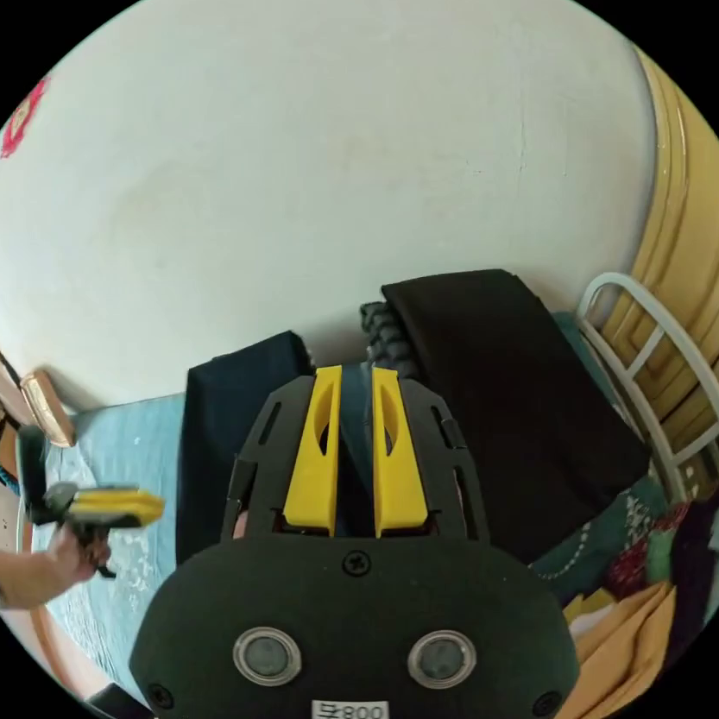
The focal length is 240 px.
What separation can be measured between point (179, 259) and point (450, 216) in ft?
1.655

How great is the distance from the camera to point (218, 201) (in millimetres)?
310

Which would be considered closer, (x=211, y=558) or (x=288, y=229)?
(x=211, y=558)

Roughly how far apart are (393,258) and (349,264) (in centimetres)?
8.4

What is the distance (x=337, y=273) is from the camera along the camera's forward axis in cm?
44.2

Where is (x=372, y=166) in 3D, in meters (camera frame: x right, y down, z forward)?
(0.021, -0.308, 0.318)

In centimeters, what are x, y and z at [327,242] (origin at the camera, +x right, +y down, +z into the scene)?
(-5.6, -20.6, 39.8)

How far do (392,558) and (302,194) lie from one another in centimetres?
43.7

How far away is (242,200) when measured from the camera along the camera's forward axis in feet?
1.050

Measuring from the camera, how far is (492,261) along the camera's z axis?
459 millimetres

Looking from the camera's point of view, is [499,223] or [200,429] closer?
[200,429]

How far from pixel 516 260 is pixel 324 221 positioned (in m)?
0.424

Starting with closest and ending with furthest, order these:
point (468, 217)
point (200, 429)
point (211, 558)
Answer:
point (211, 558) < point (200, 429) < point (468, 217)

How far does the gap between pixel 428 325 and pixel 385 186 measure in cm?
24.8

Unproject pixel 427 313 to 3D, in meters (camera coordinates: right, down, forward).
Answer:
(0.093, -0.063, 0.322)

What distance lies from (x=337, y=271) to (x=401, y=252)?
127 millimetres

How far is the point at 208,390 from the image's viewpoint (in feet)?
1.134

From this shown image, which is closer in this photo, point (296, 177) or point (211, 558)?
point (211, 558)

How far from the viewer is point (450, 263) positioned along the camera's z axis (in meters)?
0.458

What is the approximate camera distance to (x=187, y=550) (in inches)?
8.08

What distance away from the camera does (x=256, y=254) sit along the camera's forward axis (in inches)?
15.23

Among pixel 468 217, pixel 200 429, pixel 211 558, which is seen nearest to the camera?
pixel 211 558

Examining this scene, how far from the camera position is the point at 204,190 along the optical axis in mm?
290
